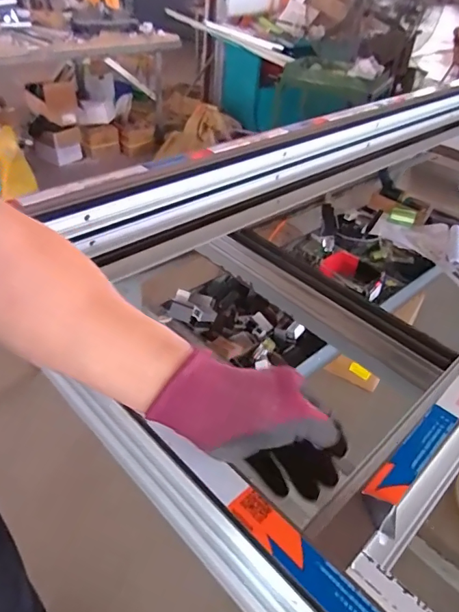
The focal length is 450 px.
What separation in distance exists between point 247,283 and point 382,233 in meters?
0.79

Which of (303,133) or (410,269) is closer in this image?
(303,133)

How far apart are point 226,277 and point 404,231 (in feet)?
2.50

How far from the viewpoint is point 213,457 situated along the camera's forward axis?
366 millimetres

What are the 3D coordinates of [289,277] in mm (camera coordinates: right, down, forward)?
(124, -59, 946)

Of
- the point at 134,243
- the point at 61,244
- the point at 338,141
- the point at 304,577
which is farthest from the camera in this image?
the point at 338,141

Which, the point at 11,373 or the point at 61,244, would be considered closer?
the point at 61,244

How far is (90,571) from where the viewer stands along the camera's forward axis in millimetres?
1329

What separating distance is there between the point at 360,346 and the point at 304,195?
52.5 centimetres

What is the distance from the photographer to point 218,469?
36.1cm

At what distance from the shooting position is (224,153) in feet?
3.06

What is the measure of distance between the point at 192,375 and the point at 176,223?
0.67m

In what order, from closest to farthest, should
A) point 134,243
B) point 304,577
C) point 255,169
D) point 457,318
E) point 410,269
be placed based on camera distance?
point 304,577
point 134,243
point 255,169
point 410,269
point 457,318

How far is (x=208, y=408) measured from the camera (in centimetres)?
34.3

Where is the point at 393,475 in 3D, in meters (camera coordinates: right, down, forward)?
(0.133, 0.138, 0.367)

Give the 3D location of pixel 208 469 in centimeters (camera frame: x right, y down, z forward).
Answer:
(-1.6, 12.9, 36.0)

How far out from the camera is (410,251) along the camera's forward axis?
1568 mm

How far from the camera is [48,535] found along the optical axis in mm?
1346

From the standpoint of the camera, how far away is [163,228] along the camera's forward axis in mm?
947

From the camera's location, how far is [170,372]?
0.34 m

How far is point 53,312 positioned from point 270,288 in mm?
696

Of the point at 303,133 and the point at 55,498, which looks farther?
the point at 55,498

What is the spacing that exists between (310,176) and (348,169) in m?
0.19
